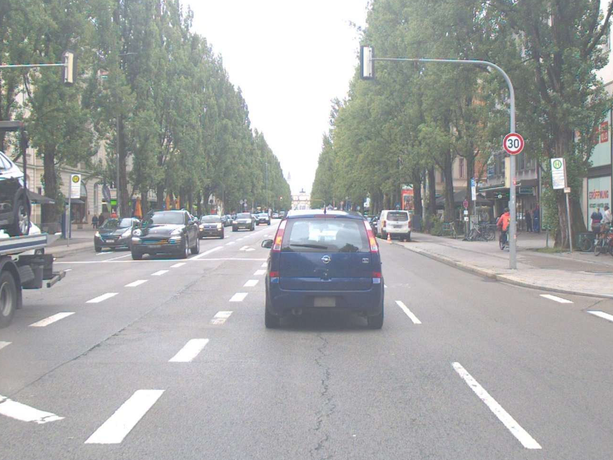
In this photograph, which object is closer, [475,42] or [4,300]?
[4,300]

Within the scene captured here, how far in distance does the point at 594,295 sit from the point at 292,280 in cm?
813

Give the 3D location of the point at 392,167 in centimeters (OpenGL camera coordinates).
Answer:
(824, 563, -7273)

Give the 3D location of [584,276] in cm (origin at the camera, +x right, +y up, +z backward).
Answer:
(704, -113, -1928)

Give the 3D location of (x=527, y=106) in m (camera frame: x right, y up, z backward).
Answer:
(9.04, 4.83, -31.07)

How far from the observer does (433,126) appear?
4823 centimetres

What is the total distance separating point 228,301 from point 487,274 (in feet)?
30.6

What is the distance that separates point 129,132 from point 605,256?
50.1 m

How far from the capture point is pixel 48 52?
157 feet

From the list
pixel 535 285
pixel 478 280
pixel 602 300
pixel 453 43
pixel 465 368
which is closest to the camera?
pixel 465 368

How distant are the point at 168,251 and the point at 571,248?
15.0 metres

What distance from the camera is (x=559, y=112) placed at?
95.9 feet

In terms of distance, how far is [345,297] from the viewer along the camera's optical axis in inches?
391

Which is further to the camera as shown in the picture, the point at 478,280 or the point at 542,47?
the point at 542,47

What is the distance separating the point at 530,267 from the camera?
22244 millimetres

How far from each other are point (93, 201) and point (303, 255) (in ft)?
243

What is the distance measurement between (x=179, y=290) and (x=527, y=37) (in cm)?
1996

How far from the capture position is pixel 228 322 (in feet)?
36.6

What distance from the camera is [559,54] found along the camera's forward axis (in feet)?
100.0

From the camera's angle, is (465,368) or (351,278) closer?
(465,368)

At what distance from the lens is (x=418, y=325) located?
36.4 ft

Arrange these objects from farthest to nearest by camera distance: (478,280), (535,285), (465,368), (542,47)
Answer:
(542,47), (478,280), (535,285), (465,368)

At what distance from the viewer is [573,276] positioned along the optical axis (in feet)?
63.5
